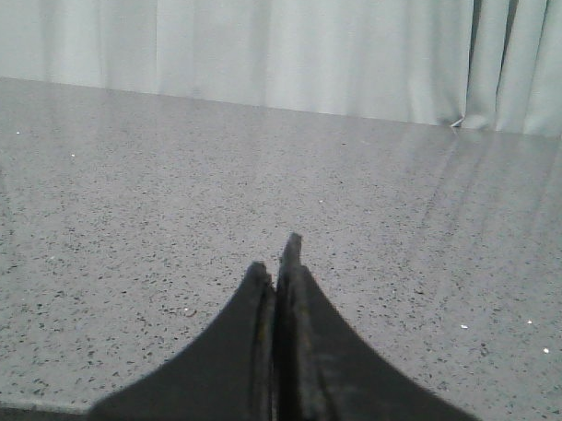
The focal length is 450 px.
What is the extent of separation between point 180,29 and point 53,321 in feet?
1.956

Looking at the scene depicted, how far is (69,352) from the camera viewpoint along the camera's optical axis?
0.216 m

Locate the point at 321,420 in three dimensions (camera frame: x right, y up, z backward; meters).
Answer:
(0.006, -0.028, -0.062)

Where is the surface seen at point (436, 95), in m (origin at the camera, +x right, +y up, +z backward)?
(0.263, 0.195, -0.762)

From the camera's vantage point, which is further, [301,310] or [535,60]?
[535,60]

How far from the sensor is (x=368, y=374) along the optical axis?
0.233 ft

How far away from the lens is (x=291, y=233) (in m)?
0.350

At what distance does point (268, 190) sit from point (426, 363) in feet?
0.755

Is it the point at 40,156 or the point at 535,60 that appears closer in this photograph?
the point at 40,156

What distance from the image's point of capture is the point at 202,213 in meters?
0.366

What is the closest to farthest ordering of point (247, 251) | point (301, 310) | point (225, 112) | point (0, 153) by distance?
point (301, 310)
point (247, 251)
point (0, 153)
point (225, 112)

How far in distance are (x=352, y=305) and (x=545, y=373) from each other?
0.104 metres

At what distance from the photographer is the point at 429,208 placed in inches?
16.79

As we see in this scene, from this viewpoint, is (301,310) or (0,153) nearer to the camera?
(301,310)

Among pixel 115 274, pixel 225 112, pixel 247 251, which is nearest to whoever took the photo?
pixel 115 274

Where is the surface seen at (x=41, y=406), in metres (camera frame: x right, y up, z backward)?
(-0.098, -0.080, -0.189)

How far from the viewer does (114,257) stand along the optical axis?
294 millimetres

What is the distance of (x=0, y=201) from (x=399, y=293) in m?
0.303

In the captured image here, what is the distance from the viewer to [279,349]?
10.2cm

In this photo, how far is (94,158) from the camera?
454 millimetres

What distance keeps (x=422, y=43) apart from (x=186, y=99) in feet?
1.306

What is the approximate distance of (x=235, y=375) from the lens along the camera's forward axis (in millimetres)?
68
